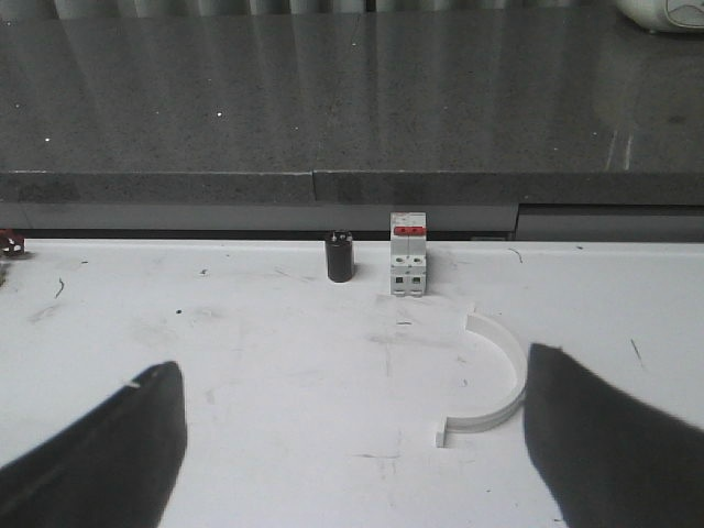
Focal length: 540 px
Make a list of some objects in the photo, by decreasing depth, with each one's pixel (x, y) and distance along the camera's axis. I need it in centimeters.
1. black cylinder: [339, 243]; 56.1 cm
2. white circuit breaker: [408, 230]; 53.4 cm
3. dark red object: [420, 231]; 53.2 cm
4. white curved plastic part: [486, 327]; 50.9 cm

